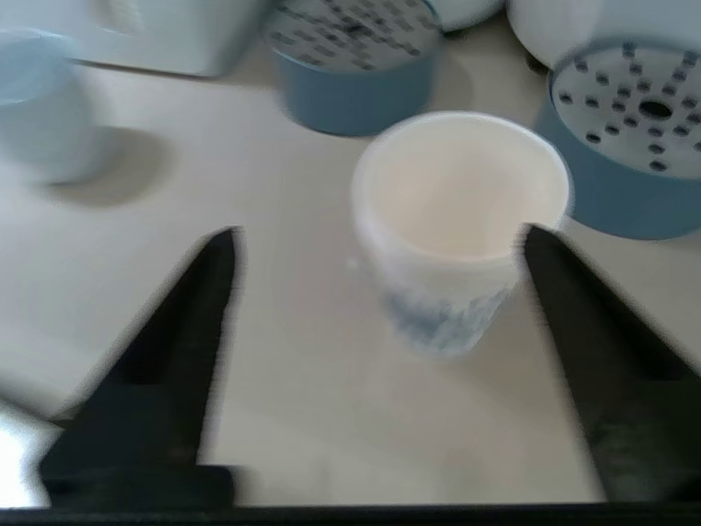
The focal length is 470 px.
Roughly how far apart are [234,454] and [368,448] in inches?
2.49

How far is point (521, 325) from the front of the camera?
251 mm

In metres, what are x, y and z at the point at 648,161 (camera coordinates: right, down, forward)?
(0.153, -0.052, 0.246)

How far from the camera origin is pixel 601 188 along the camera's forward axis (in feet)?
0.865

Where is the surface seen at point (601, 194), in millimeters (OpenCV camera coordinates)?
(140, -38, 266)

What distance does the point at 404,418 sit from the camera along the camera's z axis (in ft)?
0.748

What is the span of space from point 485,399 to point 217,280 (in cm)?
17.3

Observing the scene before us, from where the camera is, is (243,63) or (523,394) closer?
(523,394)

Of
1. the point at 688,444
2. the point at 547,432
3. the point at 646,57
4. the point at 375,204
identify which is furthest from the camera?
the point at 646,57

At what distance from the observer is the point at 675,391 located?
2.80 inches

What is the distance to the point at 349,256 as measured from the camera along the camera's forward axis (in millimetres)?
283

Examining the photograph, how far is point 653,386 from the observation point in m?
0.073

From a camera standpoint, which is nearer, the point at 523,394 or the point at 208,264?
the point at 208,264

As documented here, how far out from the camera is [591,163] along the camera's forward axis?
25.9 centimetres

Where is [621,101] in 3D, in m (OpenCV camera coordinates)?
(0.154, -0.092, 0.273)

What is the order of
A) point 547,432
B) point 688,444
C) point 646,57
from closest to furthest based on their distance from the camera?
point 688,444 < point 547,432 < point 646,57

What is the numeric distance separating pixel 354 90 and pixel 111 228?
0.182 metres

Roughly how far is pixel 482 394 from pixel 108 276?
22.5 centimetres

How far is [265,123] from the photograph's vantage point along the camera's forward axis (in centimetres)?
35.7

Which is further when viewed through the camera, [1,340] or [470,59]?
[470,59]

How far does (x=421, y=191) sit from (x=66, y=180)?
262mm

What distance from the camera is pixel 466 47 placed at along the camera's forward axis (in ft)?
1.282

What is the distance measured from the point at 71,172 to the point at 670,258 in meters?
0.373
